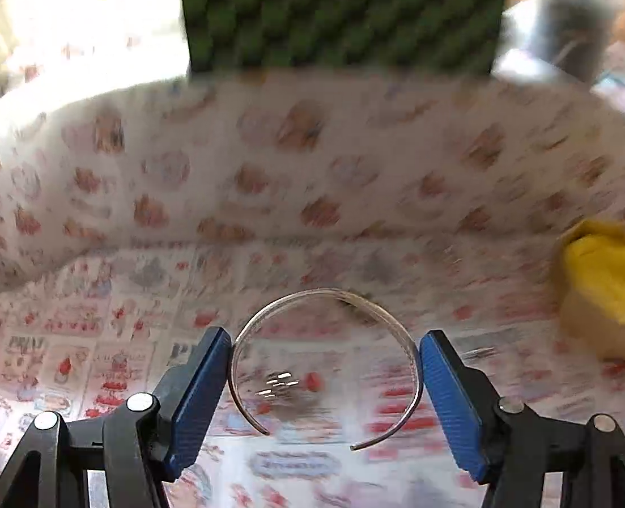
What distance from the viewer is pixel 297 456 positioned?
158mm

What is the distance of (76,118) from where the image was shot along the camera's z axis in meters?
0.19

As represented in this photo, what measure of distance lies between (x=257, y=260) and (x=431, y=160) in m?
0.15

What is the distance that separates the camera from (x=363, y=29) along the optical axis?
0.482 ft

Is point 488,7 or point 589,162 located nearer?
point 488,7

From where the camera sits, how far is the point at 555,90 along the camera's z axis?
0.19 metres

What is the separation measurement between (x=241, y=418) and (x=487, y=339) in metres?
0.16

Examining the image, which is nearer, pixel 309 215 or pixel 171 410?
pixel 171 410

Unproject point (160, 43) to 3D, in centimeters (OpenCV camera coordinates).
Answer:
(-13.5, -18.3, 24.4)

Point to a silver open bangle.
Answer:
[268, 313]

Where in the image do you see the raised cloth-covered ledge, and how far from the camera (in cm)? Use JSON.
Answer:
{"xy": [268, 160], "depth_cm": 22.3}

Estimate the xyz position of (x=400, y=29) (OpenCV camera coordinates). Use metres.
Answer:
(0.044, -0.114, 0.146)

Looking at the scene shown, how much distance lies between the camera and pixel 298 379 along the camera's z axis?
191 mm

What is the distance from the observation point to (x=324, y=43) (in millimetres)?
152

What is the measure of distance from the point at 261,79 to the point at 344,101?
0.05m

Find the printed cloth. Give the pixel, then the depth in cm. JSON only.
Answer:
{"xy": [41, 364], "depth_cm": 19.2}

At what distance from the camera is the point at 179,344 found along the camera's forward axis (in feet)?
0.67

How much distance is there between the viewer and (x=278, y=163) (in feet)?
0.74

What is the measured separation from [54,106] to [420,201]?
0.28m

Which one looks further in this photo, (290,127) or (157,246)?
(157,246)
